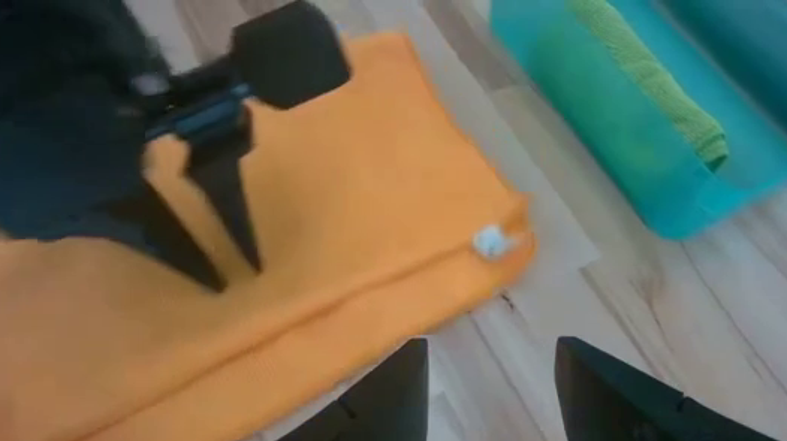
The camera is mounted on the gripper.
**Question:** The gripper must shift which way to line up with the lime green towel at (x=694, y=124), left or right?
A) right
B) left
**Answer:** A)

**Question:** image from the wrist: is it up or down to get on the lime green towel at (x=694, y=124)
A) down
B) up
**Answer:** B)

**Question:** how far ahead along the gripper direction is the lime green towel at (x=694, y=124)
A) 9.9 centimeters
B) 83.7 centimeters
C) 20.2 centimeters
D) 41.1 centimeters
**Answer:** C)

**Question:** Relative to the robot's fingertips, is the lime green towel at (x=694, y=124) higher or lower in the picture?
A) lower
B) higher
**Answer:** B)

